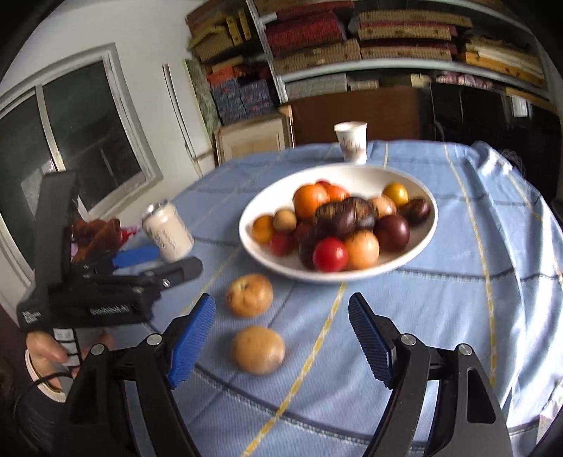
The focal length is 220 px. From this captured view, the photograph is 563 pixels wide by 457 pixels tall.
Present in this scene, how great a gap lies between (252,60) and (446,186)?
5.992 feet

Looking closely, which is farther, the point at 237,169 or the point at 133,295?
the point at 237,169

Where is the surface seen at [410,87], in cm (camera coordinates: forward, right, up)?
(79.5, 68.5, 82.3)

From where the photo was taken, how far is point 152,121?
110.8 centimetres

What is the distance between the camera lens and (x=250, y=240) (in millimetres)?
258

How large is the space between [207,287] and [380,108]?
123.1 centimetres

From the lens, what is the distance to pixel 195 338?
0.279ft

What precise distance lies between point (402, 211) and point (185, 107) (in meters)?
1.649

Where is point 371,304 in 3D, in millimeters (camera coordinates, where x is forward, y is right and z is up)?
(182, 81, -60)

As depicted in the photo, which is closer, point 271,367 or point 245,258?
point 271,367

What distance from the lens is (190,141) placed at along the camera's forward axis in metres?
1.393

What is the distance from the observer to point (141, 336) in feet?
0.693

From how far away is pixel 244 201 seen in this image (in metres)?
0.426

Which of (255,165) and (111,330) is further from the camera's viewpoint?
(255,165)

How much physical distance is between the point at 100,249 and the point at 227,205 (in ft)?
1.867

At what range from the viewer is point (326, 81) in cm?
103.5

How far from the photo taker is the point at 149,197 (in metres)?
1.211

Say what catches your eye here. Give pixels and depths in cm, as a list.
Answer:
- bowl [415,246]: 17.4 cm
- striped fruit [248,294]: 19.0 cm
